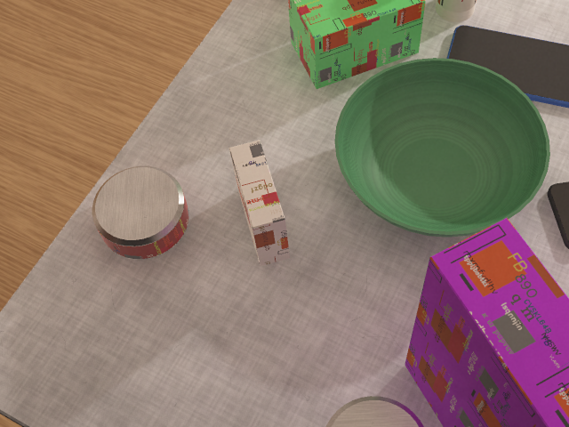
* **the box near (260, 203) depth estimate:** 66 centimeters
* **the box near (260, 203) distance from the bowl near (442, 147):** 21 centimeters
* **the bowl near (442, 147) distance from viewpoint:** 76 centimeters
